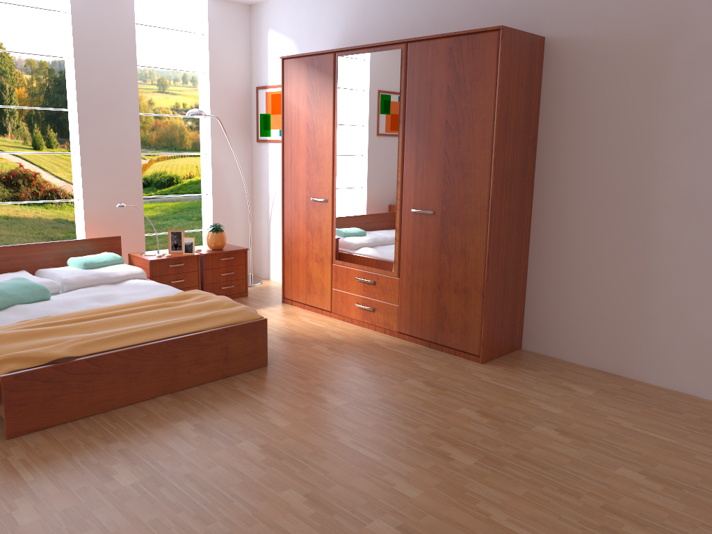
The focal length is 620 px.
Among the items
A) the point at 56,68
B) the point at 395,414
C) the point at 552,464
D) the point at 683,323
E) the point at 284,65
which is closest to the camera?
the point at 552,464

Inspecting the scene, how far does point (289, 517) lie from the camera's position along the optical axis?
2.21 metres

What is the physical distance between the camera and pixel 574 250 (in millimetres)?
3794

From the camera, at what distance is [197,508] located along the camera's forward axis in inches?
88.7

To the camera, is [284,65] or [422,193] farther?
[284,65]

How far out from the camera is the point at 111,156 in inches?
200

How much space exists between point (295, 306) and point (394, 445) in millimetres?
2476

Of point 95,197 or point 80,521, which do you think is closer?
point 80,521

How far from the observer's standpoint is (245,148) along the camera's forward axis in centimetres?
598

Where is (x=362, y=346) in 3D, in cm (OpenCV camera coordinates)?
(4, 53, 412)

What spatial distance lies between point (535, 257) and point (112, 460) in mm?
2740

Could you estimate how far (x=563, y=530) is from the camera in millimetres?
2167

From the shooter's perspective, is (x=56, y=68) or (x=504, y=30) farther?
(x=56, y=68)

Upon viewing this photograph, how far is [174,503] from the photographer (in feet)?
7.49

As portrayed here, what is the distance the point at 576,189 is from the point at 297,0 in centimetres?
304

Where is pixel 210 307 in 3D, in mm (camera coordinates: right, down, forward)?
(-883, 247, 3739)

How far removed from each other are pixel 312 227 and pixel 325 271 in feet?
1.18

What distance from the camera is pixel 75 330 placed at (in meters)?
3.24

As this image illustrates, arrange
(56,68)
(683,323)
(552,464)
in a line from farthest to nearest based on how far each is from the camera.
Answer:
1. (56,68)
2. (683,323)
3. (552,464)

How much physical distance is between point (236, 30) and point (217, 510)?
4.68 meters

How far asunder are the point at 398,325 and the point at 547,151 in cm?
151

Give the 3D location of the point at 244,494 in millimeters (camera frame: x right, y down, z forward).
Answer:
(-426, 866, 2353)

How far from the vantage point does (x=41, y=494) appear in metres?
2.32
